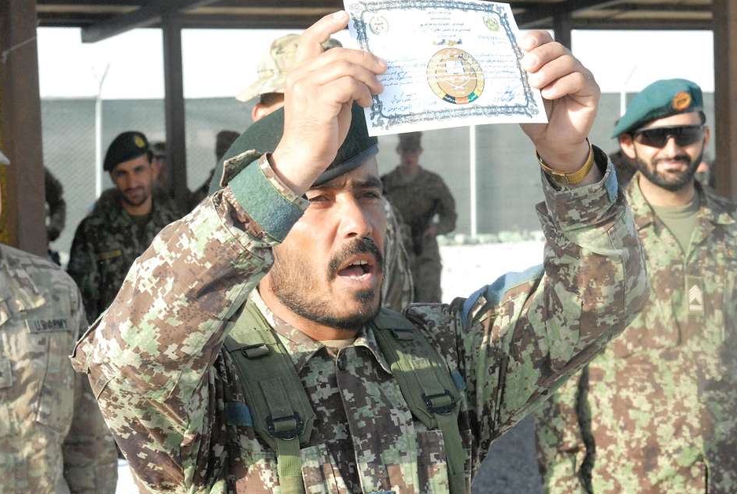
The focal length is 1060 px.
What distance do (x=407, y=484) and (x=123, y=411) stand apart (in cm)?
50

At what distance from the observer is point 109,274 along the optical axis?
20.0 feet

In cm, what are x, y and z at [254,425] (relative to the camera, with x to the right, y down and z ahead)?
(-18, 29, 172)

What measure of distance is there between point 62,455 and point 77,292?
20.8 inches

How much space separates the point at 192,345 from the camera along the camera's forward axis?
1.48 meters

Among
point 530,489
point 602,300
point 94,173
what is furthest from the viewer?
point 94,173

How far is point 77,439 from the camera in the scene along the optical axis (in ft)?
11.3

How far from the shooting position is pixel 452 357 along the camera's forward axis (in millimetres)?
2006

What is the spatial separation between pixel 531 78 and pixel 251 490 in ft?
2.62

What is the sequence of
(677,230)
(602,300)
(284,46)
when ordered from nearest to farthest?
(602,300) → (677,230) → (284,46)

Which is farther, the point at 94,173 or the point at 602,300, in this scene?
the point at 94,173

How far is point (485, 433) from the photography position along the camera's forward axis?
2014 mm

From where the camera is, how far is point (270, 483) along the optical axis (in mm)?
1714

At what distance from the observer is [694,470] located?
3772mm

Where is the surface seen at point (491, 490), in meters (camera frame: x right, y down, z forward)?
(0.76, 1.50, 6.57)

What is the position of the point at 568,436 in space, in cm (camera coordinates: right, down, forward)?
(71, 67, 376)

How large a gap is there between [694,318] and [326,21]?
2.67m

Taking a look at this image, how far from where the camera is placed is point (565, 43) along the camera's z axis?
772 cm

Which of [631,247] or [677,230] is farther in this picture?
[677,230]

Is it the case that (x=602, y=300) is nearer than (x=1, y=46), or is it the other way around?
(x=602, y=300)

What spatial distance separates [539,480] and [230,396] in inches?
210

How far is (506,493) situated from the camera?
21.3ft

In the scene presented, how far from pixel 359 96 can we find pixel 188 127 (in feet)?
31.4
